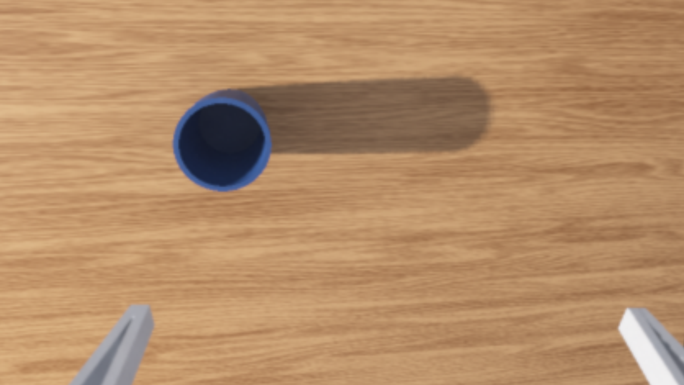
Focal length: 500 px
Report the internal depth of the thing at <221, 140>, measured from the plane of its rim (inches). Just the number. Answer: 2.5
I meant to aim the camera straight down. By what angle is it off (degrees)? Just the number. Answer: 20
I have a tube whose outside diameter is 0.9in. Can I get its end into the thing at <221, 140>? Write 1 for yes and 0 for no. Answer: 1
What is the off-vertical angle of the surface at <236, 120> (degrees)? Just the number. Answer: 90
